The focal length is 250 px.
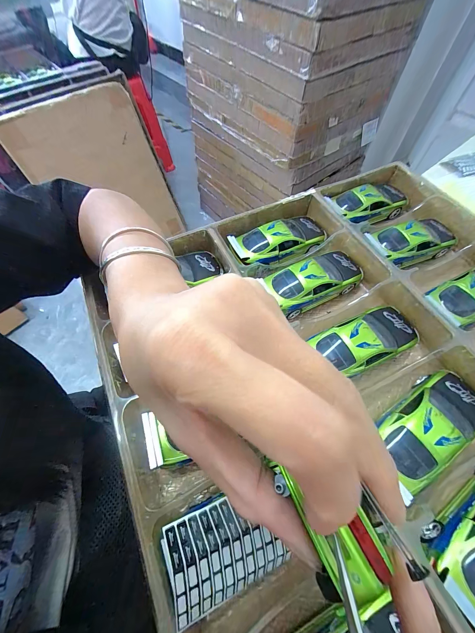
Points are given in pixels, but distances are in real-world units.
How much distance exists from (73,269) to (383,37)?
3.104 ft

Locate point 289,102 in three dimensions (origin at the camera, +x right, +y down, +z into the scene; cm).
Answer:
(14.5, -59.6, 69.1)

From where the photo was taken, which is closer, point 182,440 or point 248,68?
point 182,440

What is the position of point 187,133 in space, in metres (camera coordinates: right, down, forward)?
(-0.374, -1.374, 1.863)

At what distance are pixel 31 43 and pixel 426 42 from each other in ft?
6.569

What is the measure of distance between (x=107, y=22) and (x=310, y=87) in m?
1.110

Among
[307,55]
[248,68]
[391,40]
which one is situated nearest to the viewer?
[307,55]

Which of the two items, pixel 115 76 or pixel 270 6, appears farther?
pixel 115 76

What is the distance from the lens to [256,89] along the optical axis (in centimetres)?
74.8

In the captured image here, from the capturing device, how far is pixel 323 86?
643mm

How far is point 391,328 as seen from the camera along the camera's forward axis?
25.0 centimetres

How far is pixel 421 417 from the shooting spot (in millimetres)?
198

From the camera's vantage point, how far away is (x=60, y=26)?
122.7 centimetres

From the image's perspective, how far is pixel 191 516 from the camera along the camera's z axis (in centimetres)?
15.7

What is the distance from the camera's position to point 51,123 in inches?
34.41

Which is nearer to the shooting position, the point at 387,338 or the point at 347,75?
the point at 387,338

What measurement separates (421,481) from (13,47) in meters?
2.613

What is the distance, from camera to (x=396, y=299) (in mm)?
267

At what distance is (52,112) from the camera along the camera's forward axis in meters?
0.865

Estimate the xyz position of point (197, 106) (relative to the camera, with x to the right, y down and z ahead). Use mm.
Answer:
(-169, -901, 1066)

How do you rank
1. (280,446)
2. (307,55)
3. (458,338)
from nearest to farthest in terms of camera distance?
(280,446) → (458,338) → (307,55)

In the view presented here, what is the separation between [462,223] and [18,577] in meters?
0.578

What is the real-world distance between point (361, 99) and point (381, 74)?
0.222 feet
